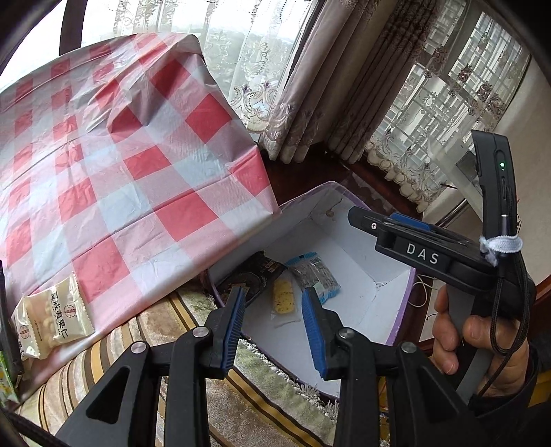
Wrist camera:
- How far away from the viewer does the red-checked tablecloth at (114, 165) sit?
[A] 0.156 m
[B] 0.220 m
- B
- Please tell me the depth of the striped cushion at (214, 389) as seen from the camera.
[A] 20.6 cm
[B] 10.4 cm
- B
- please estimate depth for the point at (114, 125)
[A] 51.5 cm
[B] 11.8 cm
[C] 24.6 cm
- C
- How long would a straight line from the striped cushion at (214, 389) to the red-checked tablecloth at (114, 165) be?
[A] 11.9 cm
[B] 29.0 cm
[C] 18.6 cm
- B
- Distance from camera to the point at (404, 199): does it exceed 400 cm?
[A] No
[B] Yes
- A
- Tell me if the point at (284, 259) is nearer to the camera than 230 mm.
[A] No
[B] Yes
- A
